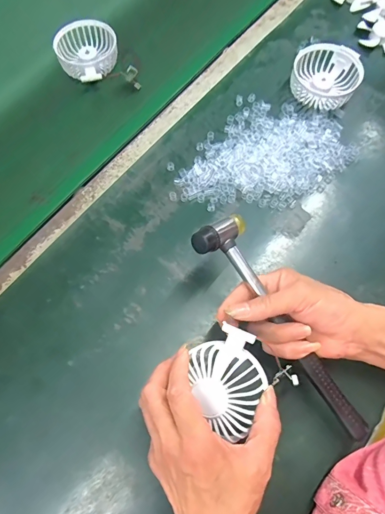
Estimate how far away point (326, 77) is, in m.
0.447
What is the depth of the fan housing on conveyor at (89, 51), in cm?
50.0
